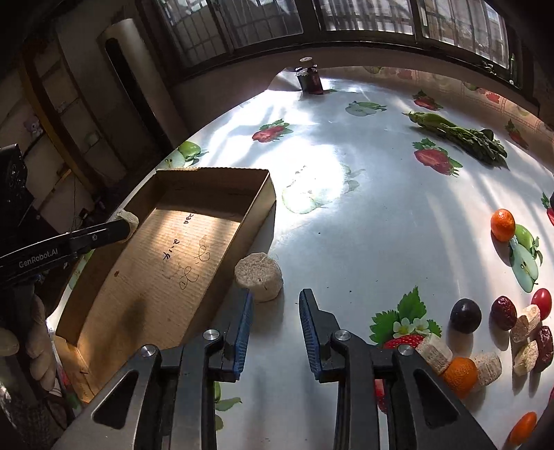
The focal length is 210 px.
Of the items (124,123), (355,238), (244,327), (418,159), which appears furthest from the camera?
(124,123)

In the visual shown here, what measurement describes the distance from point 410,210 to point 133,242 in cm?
34.3

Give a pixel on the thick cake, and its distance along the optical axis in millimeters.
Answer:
[258, 276], 146 millimeters

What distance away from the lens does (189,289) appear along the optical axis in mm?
185

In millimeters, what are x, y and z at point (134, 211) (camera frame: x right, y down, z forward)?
(-207, -42, 267)

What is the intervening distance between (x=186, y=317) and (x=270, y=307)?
0.077 meters

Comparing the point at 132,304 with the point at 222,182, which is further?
the point at 222,182

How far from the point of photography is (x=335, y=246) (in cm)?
17.7

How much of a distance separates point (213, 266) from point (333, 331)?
0.141 metres

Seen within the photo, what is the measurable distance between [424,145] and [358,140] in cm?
10.3

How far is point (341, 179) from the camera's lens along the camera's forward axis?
224mm

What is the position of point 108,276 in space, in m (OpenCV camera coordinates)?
(-0.232, 0.052, 0.230)

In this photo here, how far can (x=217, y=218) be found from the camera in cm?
23.2

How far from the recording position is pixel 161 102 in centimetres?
134.5

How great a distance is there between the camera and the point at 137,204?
0.885 ft

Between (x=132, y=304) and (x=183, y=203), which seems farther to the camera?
(x=183, y=203)

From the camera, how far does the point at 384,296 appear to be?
14.0cm

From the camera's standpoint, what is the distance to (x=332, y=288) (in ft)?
0.512
